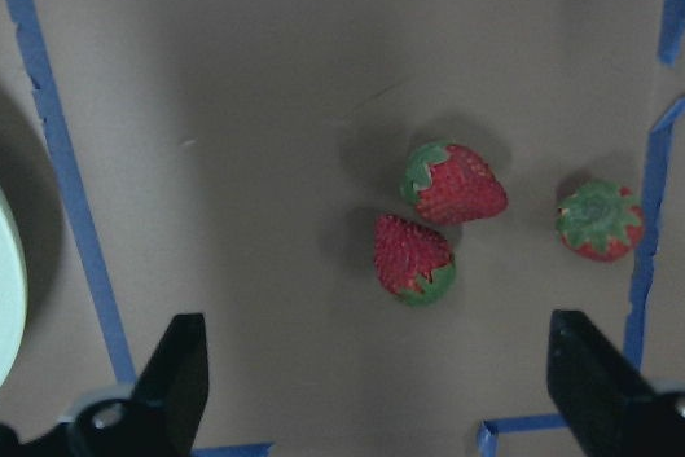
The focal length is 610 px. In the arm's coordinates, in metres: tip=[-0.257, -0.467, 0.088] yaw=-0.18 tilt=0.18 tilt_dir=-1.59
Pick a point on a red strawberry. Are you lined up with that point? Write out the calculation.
Red strawberry: pixel (413, 255)
Where the gripper would land: (359, 192)
Offset right in the image ≈ 0.020 m
Offset up in the image ≈ -0.018 m
Image right, in the arm's axes = (cos(yaw), sin(yaw)) = (cos(-0.18), sin(-0.18)) = (0.984, -0.179)
Image up, in the arm's axes = (-sin(yaw), cos(yaw)) = (0.179, 0.984)
Move = offset right × image right + offset up × image up = 0.020 × (0.984, -0.179) + (-0.018) × (0.179, 0.984) = (0.016, -0.021) m
Goal = tip + move = (-0.257, -0.467) + (0.016, -0.021) = (-0.241, -0.488) m
Length of the move = √(0.016² + (-0.021)²) = 0.026 m
Lined up (within 0.02 m)? 0.026 ≥ 0.02, so no
